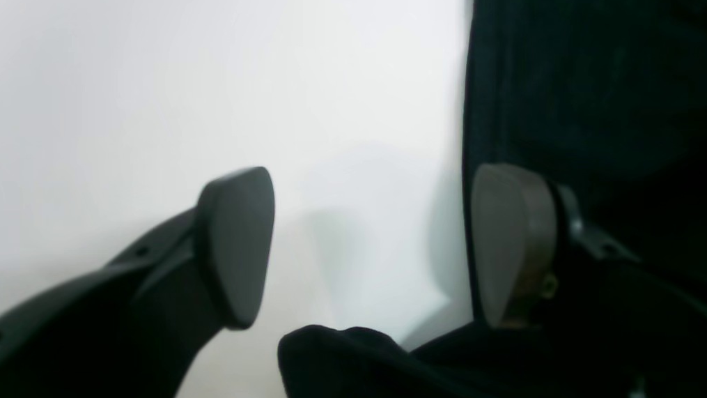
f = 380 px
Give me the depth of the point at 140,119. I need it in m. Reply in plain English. Relative to the camera, the point at 140,119 sits at a depth of 0.227 m.
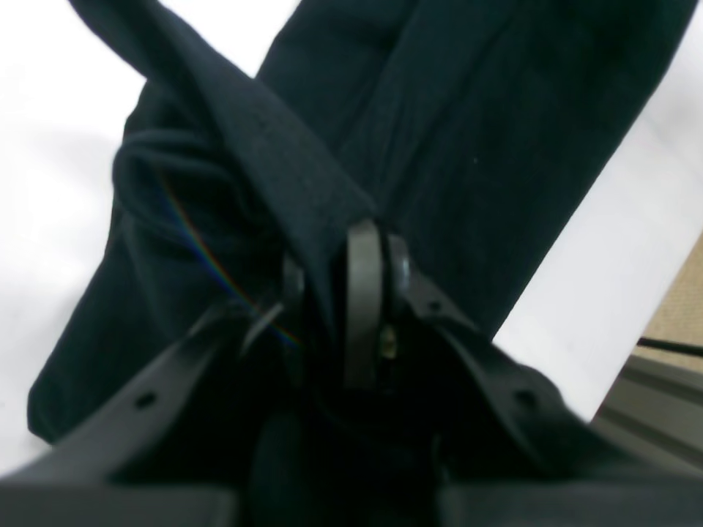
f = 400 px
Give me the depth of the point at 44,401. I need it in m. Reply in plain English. Relative to the camera, the point at 44,401 sits at a depth of 0.165 m.
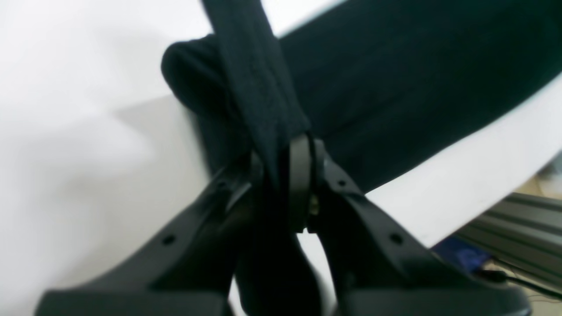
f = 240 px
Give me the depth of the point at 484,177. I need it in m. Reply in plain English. Relative to the camera, the point at 484,177 sits at a depth of 0.212 m.
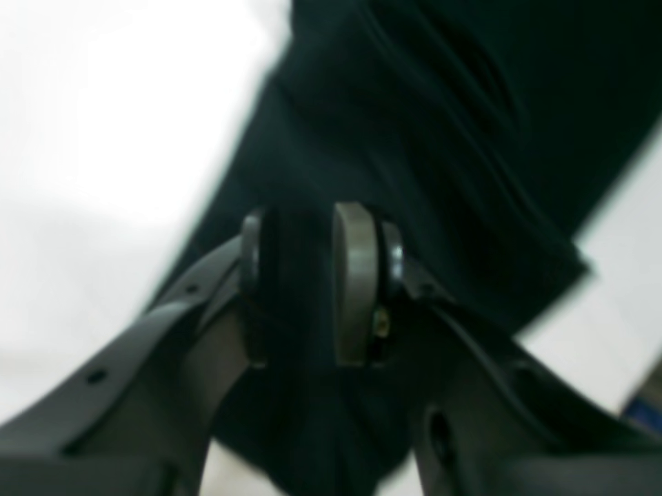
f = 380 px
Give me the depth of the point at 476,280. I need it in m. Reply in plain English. Relative to the camera, the point at 476,280 sits at a depth of 0.187 m.
